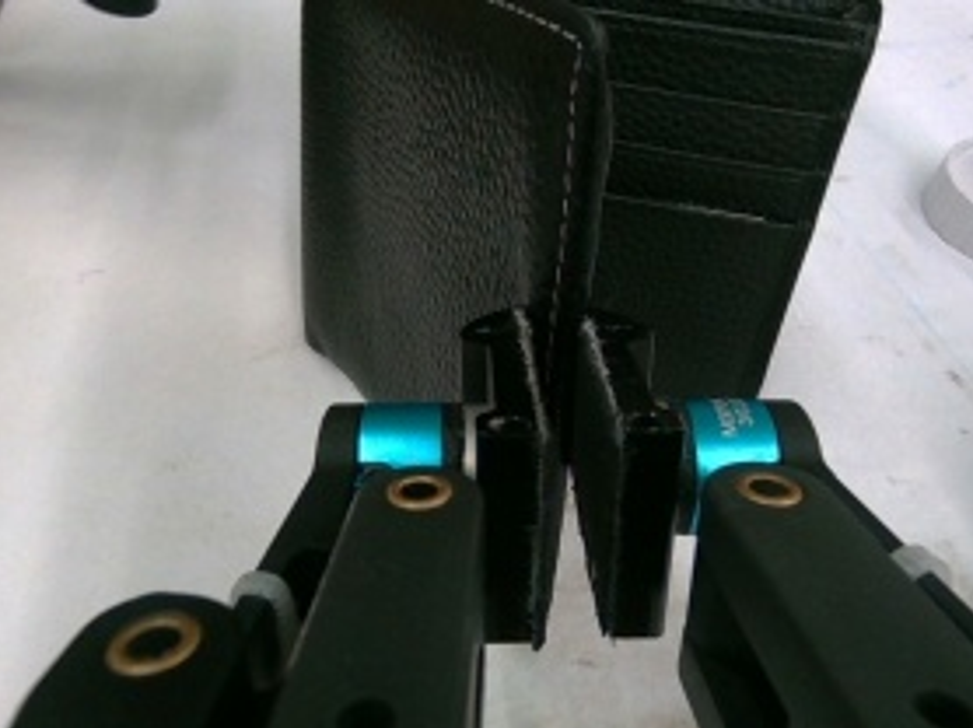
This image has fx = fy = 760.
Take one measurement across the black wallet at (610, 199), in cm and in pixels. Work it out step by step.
Physical span ≈ 11.6 cm
Opposite edges: (302, 199), (820, 199)
Span in the image = 820 - 302 = 518 px
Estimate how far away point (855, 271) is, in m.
0.232
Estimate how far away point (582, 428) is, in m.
0.104
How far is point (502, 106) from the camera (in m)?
0.113
